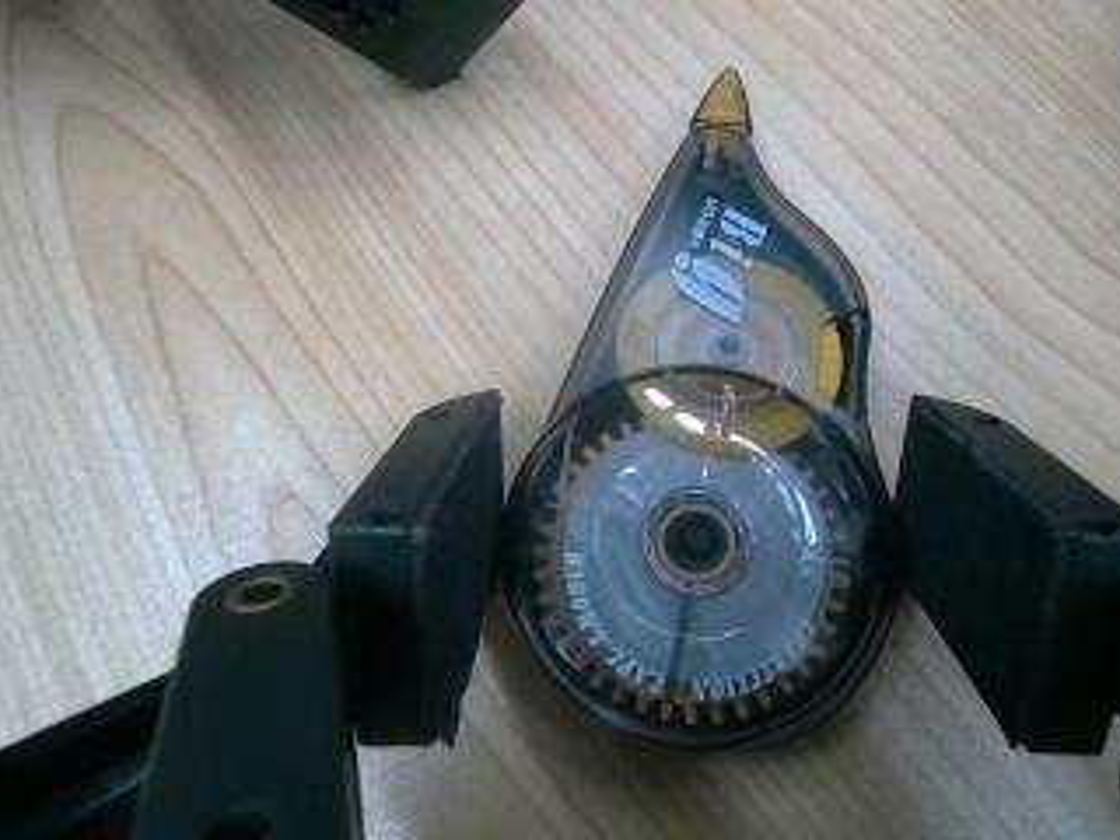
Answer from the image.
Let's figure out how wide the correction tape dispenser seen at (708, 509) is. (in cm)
Looks like 4.0 centimeters.
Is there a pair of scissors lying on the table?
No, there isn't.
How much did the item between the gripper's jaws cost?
The photo can't show what it cost.
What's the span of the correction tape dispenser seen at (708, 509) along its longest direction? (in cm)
Somewhere around 6.2 centimeters.
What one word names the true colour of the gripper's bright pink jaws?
Black
